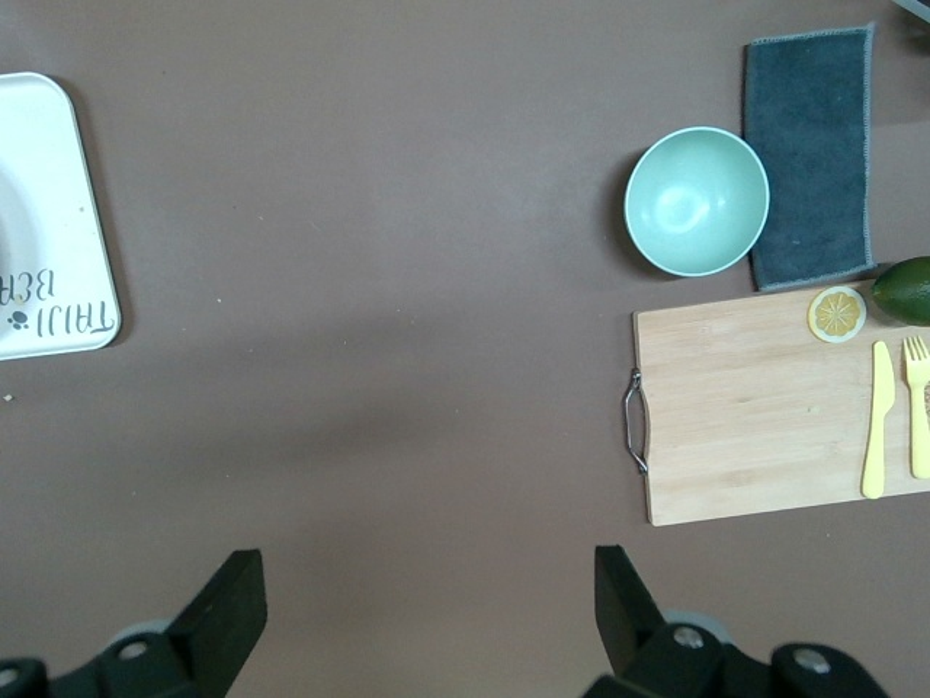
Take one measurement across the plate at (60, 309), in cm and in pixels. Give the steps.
Actual size ≈ 26.1 cm
Opposite edges: (60, 86), (60, 352)
Apparent size = 352 - 86 = 266 px
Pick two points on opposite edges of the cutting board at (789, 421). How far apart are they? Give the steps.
Actual size ≈ 23.6 cm
Opposite edges: (777, 293), (797, 506)
Apparent size = √((797 - 777)² + (506 - 293)²) = 214 px
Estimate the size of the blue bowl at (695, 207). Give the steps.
Actual size ≈ 13.4 cm
Opposite edges: (697, 127), (697, 275)
Apparent size = 275 - 127 = 148 px
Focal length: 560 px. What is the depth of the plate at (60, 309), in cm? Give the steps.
Depth = focal length · actual size / apparent size = 560 · 26.1 / 266 = 54.9 cm
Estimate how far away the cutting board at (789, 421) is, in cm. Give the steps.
Depth = focal length · actual size / apparent size = 560 · 23.6 / 214 = 61.8 cm
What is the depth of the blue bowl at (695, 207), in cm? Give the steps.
Depth = focal length · actual size / apparent size = 560 · 13.4 / 148 = 50.7 cm
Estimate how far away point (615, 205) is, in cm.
56.5
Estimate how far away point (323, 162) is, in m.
0.554
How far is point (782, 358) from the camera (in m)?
0.581
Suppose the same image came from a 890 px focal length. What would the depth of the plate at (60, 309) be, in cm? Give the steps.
Depth = focal length · actual size / apparent size = 890 · 26.1 / 266 = 87.3 cm
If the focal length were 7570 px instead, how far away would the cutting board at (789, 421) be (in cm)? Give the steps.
Depth = focal length · actual size / apparent size = 7570 · 23.6 / 214 = 834.8 cm
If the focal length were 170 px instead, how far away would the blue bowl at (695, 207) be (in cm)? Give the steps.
Depth = focal length · actual size / apparent size = 170 · 13.4 / 148 = 15.4 cm
